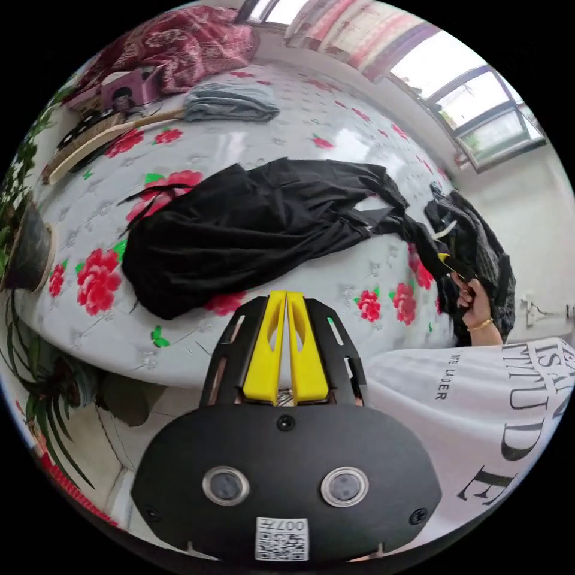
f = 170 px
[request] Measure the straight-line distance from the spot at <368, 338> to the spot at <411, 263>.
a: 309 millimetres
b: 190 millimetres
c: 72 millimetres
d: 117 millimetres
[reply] a
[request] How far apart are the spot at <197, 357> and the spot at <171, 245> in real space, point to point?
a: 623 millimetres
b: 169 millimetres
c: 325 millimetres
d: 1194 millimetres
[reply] b
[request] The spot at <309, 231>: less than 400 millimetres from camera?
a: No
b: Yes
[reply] b
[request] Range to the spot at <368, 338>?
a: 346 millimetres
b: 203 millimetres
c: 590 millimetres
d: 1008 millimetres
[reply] a
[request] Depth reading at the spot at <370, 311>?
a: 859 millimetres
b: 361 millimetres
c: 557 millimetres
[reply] b
